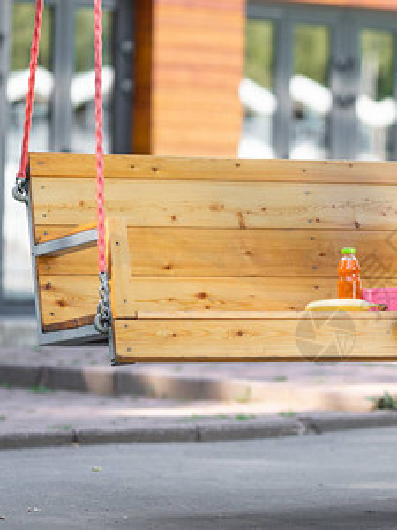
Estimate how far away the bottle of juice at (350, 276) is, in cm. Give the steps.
Endpoints: (349, 247), (349, 298)
Actual span ≈ 19.1 cm
Span in pixels = 298 − 247 = 51 px
Focal length ≈ 3310 px
Depth = focal length × actual span / span in pixels = 3310 × 19.1 / 51 = 1239.6 cm
